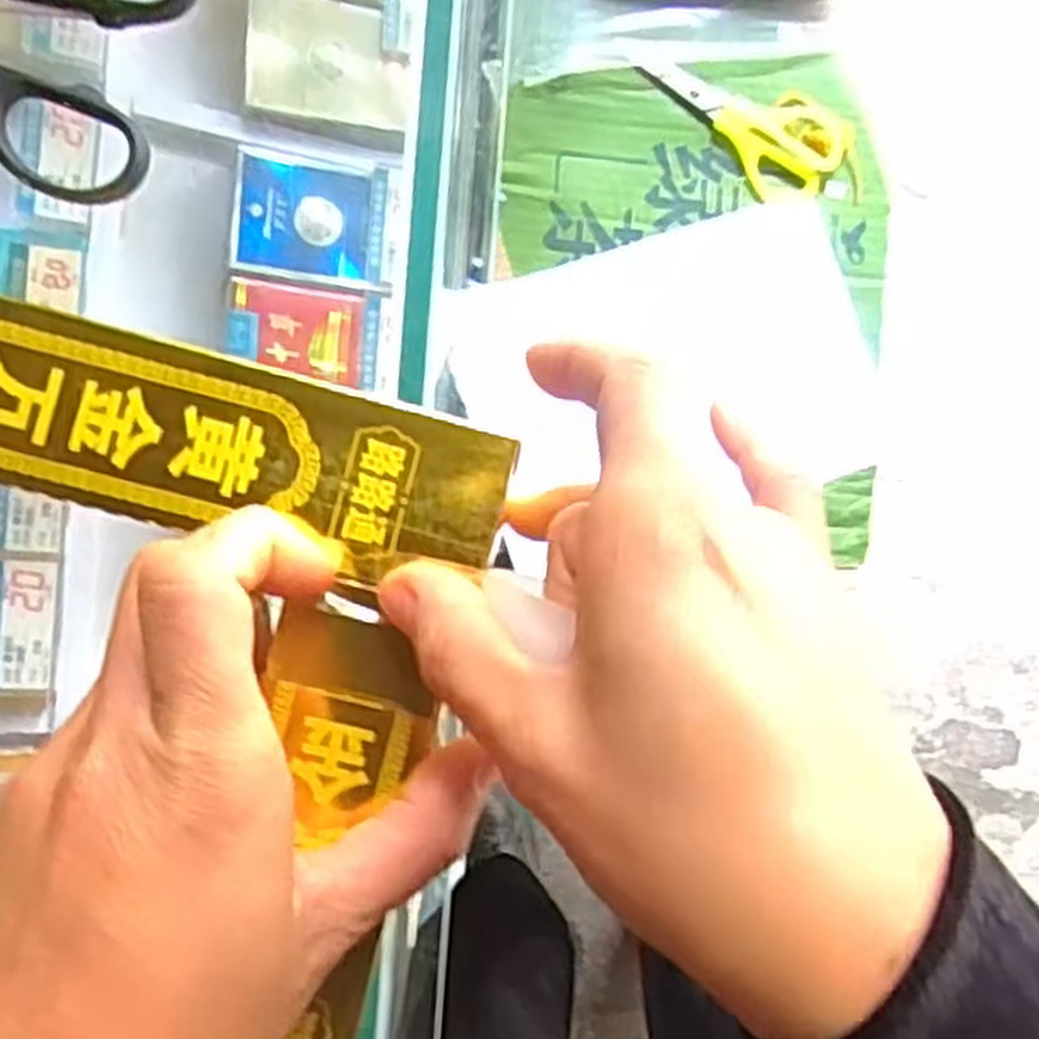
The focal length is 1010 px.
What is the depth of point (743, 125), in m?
0.510
